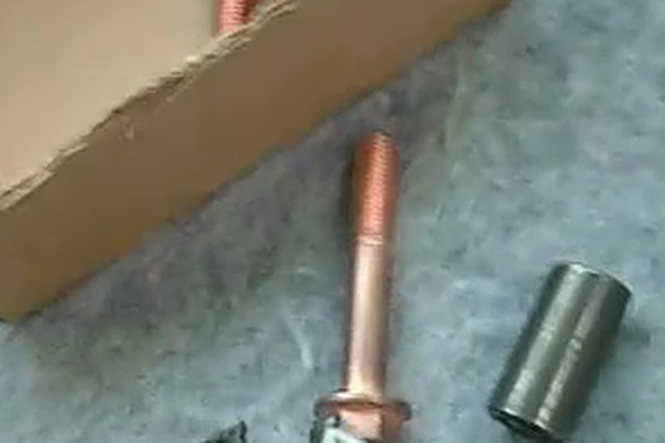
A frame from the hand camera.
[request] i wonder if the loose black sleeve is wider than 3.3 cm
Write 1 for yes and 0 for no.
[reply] 0
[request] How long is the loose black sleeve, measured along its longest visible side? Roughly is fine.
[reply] 3 cm
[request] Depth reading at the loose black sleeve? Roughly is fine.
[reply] 20 cm
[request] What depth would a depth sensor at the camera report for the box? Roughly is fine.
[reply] 27 cm
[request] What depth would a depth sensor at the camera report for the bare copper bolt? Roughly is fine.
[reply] 22 cm
